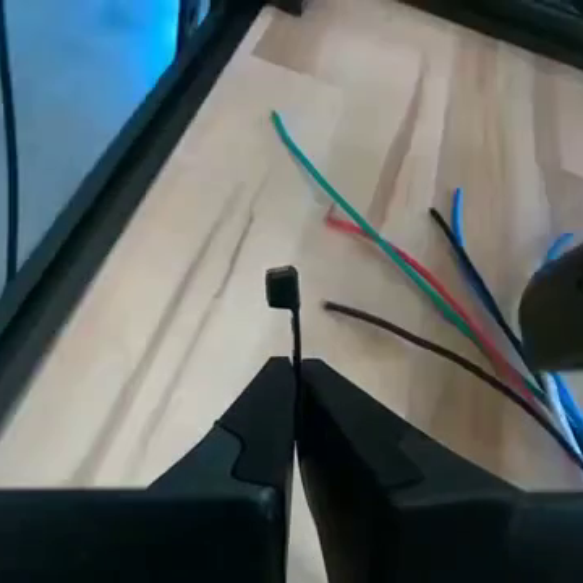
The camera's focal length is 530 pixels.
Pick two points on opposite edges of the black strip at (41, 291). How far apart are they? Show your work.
Physical size: about 1.8 cm
Edges: (18, 275), (69, 311)
Size in the image = sqrt((69 - 18)^2 + (311 - 275)^2) = 62 px
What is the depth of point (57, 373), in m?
0.135
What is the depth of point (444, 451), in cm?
6.7
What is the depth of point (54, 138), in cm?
126.2
